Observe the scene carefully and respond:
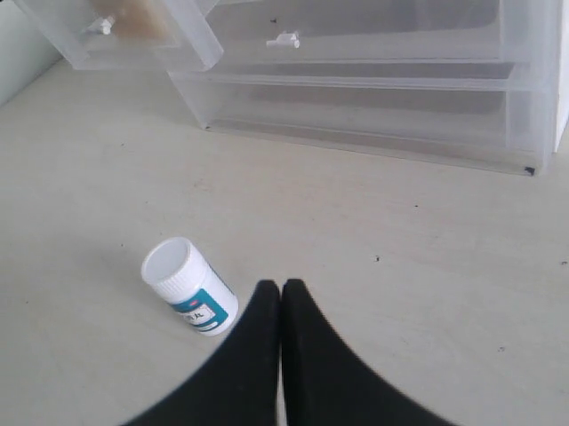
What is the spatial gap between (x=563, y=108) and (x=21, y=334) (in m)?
0.462

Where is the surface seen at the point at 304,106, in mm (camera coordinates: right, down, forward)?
(21, -88, 429)

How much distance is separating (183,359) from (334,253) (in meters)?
0.130

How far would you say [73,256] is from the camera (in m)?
0.443

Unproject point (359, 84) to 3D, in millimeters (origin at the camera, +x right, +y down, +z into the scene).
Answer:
(59, -85, 336)

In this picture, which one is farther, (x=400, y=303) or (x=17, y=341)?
(x=17, y=341)

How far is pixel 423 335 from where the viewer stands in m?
0.257

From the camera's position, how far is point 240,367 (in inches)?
2.92

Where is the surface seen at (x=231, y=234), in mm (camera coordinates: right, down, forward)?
(-44, 34, 377)

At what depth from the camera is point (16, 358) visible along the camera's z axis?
37.0 centimetres

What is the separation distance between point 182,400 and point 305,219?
29.6cm

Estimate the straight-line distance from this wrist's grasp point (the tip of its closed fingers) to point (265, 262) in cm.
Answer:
22.3

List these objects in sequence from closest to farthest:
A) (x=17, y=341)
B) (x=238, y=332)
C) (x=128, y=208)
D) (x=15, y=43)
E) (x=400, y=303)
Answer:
(x=238, y=332) < (x=400, y=303) < (x=17, y=341) < (x=128, y=208) < (x=15, y=43)

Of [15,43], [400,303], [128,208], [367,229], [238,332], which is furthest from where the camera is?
[15,43]

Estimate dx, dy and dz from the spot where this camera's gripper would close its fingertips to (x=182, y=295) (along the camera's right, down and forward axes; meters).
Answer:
(-0.059, 0.027, 0.140)

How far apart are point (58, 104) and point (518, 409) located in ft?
2.645

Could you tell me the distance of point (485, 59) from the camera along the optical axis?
0.272 m

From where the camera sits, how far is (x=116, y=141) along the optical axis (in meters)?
0.591

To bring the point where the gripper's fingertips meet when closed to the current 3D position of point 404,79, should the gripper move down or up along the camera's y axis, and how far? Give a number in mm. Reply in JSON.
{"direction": "up", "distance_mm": 114}

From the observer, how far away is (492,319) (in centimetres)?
24.9

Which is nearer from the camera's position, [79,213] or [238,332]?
[238,332]

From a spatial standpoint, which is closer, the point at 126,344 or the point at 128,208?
the point at 126,344

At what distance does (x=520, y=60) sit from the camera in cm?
26.1

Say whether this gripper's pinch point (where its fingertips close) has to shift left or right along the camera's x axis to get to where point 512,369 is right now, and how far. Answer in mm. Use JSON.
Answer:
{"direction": "right", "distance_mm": 119}

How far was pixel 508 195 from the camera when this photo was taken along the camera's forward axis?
30.1 cm

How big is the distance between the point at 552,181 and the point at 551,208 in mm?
24
